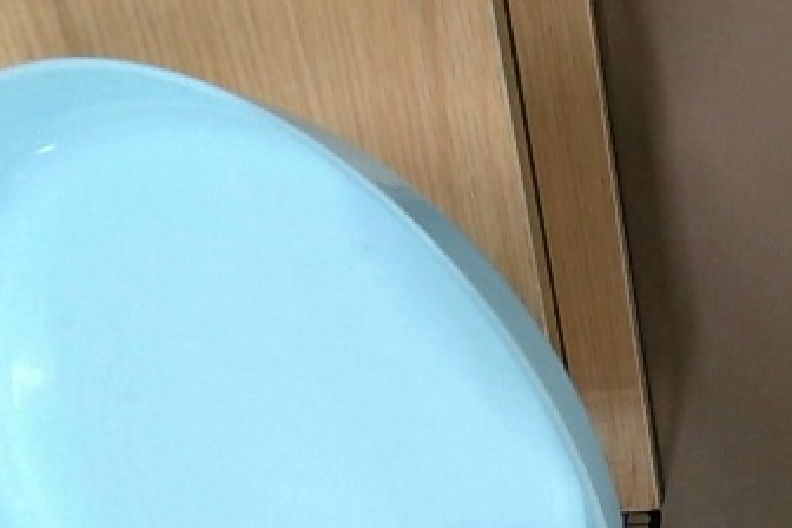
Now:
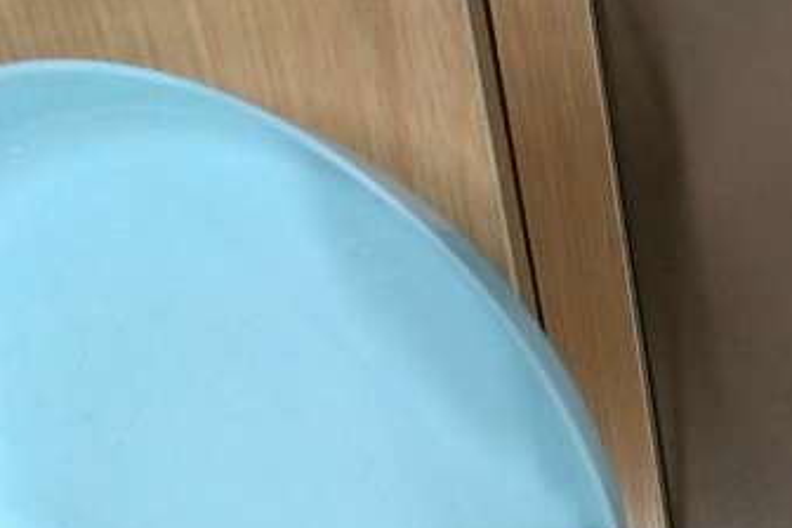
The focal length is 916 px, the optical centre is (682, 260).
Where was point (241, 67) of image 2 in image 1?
[320, 29]
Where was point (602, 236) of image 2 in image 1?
[595, 175]
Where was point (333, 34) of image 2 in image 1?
[389, 5]
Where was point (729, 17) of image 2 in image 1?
out of view
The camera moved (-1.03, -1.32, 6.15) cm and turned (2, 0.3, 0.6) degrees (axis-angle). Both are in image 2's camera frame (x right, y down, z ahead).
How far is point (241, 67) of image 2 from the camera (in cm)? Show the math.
Same point in image 1: (320, 29)
Lens distortion: small
With the camera's turn undone = (320, 29) rotated by (-2, -0.3, -0.6) degrees = (315, 66)
Disparity in x = 315 − 241 = 74 px
Pixels from centre = 315 − 682 = -367 px
Depth = (focal length × move right − pixels from centre × move ahead) ÷ disparity = (916 × (-1.03) − (-367) × 6.15) ÷ 74 = (-943.48 − (-2257.05)) ÷ 74 = 1313.57 ÷ 74 = 17.8 cm
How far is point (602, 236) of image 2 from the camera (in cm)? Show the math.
Same point in image 1: (595, 175)
Lens distortion: small
With the camera's turn undone = (595, 175) rotated by (-2, -0.3, -0.6) degrees = (590, 208)
Disparity in y = 208 − 236 = -28 px
Pixels from centre = 208 − 260 = -52 px
Depth = (focal length × move down − pixels from centre × move ahead) ÷ disparity = (916 × (-1.32) − (-52) × 6.15) ÷ (-28) = (-1209.12 − (-319.8)) ÷ (-28) = -889.32 ÷ (-28) = 31.8 cm
